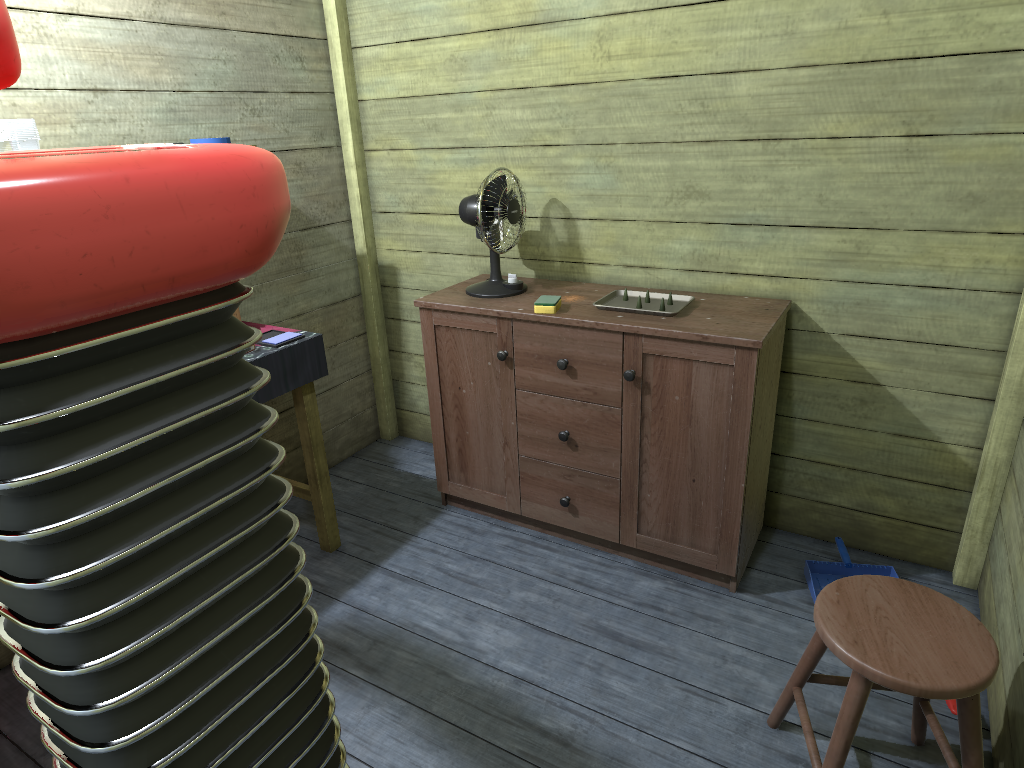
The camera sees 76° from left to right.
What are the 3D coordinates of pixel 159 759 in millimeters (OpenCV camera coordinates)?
(-412, 439, 766)

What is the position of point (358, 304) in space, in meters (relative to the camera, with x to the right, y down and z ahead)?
(-0.648, -0.336, 2.767)

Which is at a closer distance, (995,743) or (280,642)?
(280,642)

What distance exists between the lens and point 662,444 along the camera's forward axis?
6.191 feet

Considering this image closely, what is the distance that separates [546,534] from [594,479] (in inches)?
13.60

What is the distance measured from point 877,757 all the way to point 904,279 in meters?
1.190

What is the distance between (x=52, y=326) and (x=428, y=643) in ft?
4.800

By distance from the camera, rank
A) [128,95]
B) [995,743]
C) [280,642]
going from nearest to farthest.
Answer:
1. [280,642]
2. [995,743]
3. [128,95]

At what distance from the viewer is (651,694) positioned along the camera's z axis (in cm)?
162.3

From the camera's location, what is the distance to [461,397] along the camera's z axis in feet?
7.288

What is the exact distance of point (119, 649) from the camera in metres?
0.704

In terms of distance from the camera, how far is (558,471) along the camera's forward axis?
210.6cm

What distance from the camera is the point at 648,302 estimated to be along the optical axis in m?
1.977

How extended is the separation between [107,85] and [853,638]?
7.327 ft

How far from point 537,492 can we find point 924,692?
49.89 inches

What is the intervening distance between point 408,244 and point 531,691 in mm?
1718

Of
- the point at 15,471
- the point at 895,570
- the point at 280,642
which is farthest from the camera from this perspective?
the point at 895,570

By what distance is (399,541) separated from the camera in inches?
89.36

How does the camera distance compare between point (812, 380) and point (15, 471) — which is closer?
point (15, 471)

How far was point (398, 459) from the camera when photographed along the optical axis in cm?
282.9

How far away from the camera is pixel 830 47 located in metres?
1.695

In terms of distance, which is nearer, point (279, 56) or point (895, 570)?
point (895, 570)

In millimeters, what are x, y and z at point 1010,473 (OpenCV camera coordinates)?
(1334, 239, 1754)
